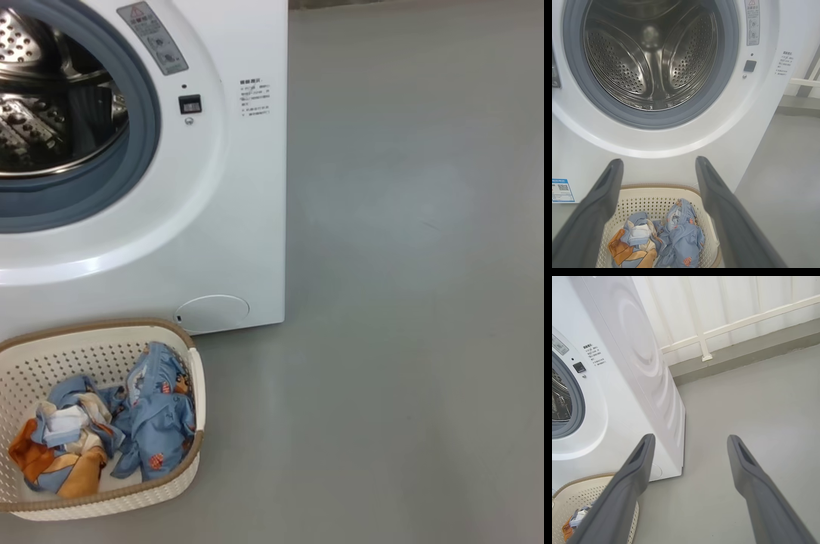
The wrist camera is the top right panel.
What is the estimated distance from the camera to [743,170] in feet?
1.856

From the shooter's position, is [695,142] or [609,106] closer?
[609,106]

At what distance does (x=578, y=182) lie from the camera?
0.480 metres

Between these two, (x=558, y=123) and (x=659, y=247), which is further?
(x=659, y=247)

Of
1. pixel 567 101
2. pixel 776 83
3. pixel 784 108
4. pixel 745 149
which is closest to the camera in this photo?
pixel 567 101

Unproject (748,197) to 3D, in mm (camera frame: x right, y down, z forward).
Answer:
(220, 227, 700)

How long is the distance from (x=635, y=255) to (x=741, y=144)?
368 mm

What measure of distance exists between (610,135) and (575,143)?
82mm

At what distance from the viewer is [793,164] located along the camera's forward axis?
90.2 cm

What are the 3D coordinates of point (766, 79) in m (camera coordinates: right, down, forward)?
(0.165, -0.114, 0.403)

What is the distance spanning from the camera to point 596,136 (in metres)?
0.412

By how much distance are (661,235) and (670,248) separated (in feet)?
0.145

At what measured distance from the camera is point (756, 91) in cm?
42.2

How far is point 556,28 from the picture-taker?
0.894 ft

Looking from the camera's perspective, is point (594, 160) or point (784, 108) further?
point (784, 108)

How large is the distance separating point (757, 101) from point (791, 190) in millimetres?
503

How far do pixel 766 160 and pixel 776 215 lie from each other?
0.954 ft

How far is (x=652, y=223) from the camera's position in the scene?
0.533m

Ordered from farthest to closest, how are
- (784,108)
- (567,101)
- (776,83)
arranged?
(784,108) > (776,83) > (567,101)

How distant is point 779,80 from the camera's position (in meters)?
0.411

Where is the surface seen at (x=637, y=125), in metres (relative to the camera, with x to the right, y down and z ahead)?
(-0.112, -0.019, 0.419)

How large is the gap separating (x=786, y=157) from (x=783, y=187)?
0.210 metres

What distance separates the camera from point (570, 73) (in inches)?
12.42
